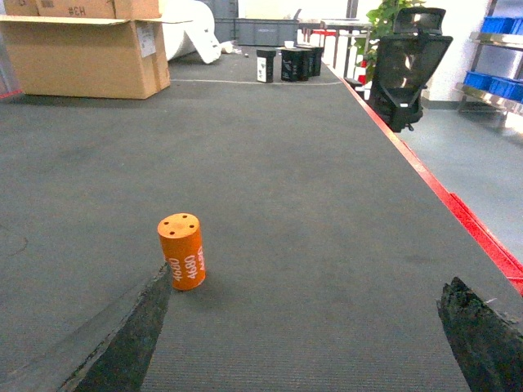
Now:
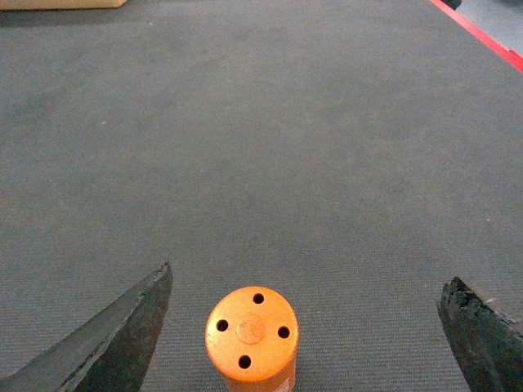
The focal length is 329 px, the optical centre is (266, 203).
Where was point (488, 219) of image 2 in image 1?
[339, 222]
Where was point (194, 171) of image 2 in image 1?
[174, 191]
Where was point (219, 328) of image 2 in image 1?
[164, 223]
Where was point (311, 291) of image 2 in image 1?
[225, 245]
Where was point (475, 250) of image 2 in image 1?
[324, 235]
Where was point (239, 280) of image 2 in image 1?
hidden
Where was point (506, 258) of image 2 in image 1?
[340, 239]
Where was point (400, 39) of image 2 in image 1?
[334, 131]
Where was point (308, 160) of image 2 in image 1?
[245, 190]
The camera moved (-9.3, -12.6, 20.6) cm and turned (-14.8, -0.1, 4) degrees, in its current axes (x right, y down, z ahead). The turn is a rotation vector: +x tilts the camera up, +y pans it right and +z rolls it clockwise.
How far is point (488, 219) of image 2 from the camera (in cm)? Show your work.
In image 1: (339, 222)
Lens distortion: small
Without the rotation = (339, 222) rotated by (14.8, 0.1, -4) degrees = (339, 131)
Disparity in x = 339 − 488 = -149 px
Pixels from centre = 339 − 266 = 73 px
Depth = (focal length × move right − pixels from centre × move ahead) / disparity = (329 × (-9.3) − 73 × 20.6) / (-149) = (-3059.7 − 1503.8) / (-149) = -4563.5 / (-149) = 30.6 cm
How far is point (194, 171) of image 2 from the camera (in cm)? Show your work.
In image 1: (174, 191)
Lens distortion: small
Without the rotation = (174, 191) rotated by (14.8, 0.1, -4) degrees = (167, 110)
Disparity in y = 110 − 171 = -61 px
Pixels from centre = 110 − 203 = -93 px
Depth = (focal length × move down − pixels from centre × move ahead) / disparity = (329 × (-12.6) − (-93) × 20.6) / (-61) = (-4145.4 − (-1915.8)) / (-61) = -2229.6 / (-61) = 36.6 cm
